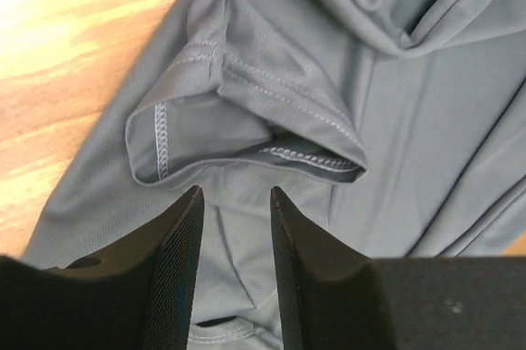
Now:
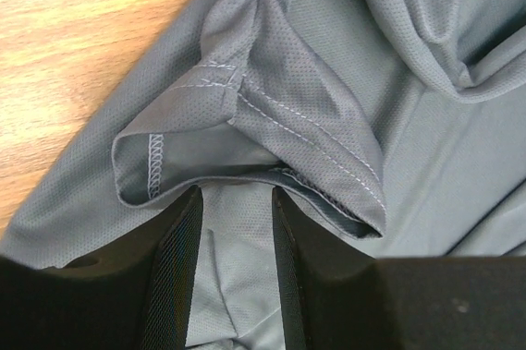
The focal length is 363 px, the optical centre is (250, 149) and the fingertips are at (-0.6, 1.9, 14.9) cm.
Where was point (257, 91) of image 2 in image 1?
[237, 63]
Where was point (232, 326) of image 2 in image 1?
[249, 298]
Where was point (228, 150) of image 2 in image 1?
[222, 124]
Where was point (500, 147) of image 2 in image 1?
[457, 105]
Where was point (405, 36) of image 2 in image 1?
[346, 9]
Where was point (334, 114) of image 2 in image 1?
[301, 74]
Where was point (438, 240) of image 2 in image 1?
[425, 201]
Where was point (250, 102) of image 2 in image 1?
[233, 72]
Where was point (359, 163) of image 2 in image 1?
[330, 112]
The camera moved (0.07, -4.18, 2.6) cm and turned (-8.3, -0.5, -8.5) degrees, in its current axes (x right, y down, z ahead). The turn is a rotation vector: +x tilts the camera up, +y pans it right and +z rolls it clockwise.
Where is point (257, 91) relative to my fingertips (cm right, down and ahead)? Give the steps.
In image 1: (237, 63)
Lens distortion: small
Corrected for the turn = (237, 63) rotated by (8.3, 0.5, 8.5) degrees = (257, 4)
Shift in y = 4 - 91 = -87 px
Pixels from centre = 4 - 149 = -145 px
Depth = (focal length * move down - pixels from centre * move ahead) / shift = (363 * (-4.18) - (-145) * 2.6) / (-87) = (-1517.34 - (-377)) / (-87) = -1140.34 / (-87) = 13.1 cm
Right of the camera = (x - centre x) * depth / focal length = (257 - 250) * 13.1 / 363 = 0.3 cm
Down from the camera = (y - centre y) * depth / focal length = (91 - 149) * 13.1 / 363 = -2.1 cm
Offset = (right, down, depth) - fingertips = (0.3, -2.1, 13.1) - (-0.6, 1.9, 14.9) = (0.9, -4.0, -1.8) cm
Would the fingertips close on that exact spot? no
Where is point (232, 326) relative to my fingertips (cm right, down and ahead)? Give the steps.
In image 1: (249, 298)
Lens distortion: small
Corrected for the turn = (249, 298) rotated by (8.3, 0.5, 8.5) degrees = (235, 238)
Shift in y = 238 - 326 = -88 px
Pixels from centre = 238 - 149 = 89 px
Depth = (focal length * move down - pixels from centre * move ahead) / shift = (363 * (-4.18) - 89 * 2.6) / (-88) = (-1517.34 - 231.4) / (-88) = -1748.74 / (-88) = 19.9 cm
Right of the camera = (x - centre x) * depth / focal length = (232 - 250) * 19.9 / 363 = -1.0 cm
Down from the camera = (y - centre y) * depth / focal length = (326 - 149) * 19.9 / 363 = 9.7 cm
Offset = (right, down, depth) - fingertips = (-1.0, 9.7, 19.9) - (-0.6, 1.9, 14.9) = (-0.4, 7.8, 5.0) cm
Would the fingertips close on that exact spot? no
